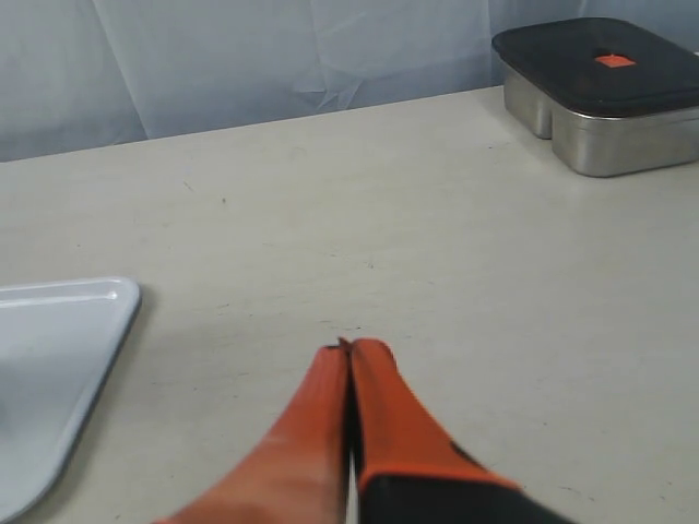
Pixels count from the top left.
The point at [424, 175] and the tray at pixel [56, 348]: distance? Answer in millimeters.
approx. 338 millimeters
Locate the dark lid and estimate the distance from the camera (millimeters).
[601, 93], 453 millimeters
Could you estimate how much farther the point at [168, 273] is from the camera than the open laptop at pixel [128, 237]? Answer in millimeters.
open laptop not visible
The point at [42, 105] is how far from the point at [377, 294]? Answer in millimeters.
approx. 529 millimeters
